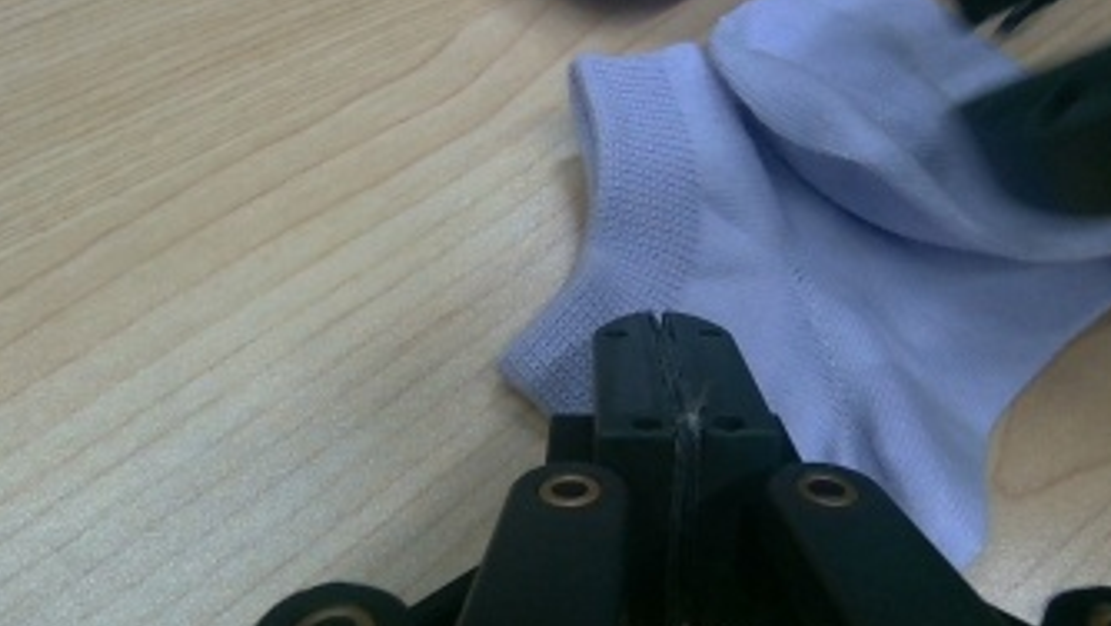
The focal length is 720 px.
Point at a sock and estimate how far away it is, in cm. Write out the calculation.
Position in the image: (806, 218)
Endpoints: (573, 89), (1012, 397)
Size in pixels = sqrt((1012 - 573)^2 + (397 - 89)^2) = 536 px
Real size: about 8.6 cm
Depth = focal length * real size / size in pixels = 720 * 8.6 / 536 = 11.6 cm
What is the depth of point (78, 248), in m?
0.118
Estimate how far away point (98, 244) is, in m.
0.118
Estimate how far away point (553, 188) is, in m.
0.131
